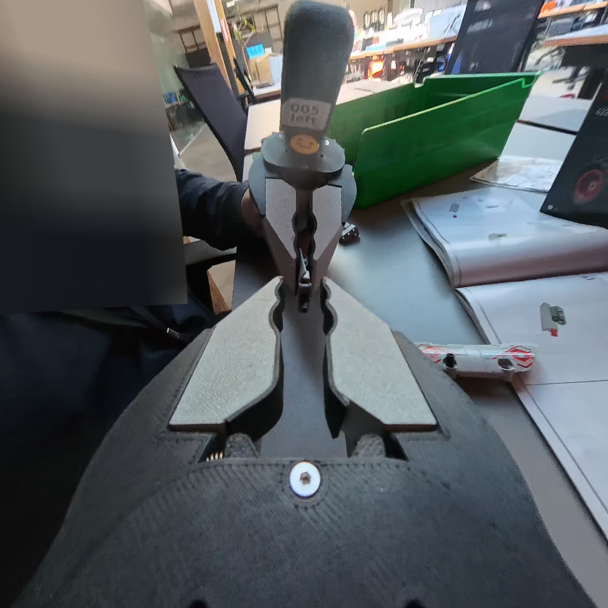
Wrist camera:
camera proximity point (40, 404) vs point (496, 160): point (40, 404)
depth of point (458, 72) (cm): 136.4
nearer to lens (point (21, 552) / point (532, 237)): point (21, 552)
distance from camera to point (470, 272) (cm): 22.9
